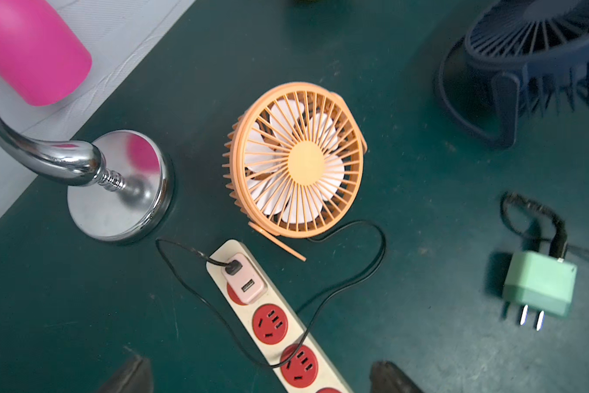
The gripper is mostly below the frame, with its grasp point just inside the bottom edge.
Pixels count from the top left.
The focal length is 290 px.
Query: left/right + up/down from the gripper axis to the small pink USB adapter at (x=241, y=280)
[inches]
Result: Left: 0.8 inches, down: 4.3 inches
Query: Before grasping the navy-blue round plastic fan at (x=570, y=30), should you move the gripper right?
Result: Yes
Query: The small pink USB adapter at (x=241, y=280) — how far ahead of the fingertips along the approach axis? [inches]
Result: Approximately 7.0 inches
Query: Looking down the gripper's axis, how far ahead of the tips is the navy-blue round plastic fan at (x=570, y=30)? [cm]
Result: Approximately 19.5 centimeters
